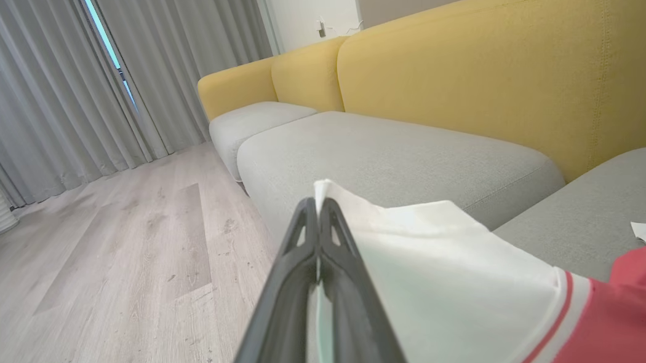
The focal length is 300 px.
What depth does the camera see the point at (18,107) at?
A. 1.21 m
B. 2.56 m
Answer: B
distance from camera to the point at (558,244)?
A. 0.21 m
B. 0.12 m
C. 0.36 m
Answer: C
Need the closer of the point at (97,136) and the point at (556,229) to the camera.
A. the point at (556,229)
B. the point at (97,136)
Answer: A
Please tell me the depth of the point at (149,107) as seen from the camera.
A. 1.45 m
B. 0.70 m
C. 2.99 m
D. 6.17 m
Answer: C
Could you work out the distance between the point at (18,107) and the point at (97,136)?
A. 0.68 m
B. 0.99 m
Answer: A
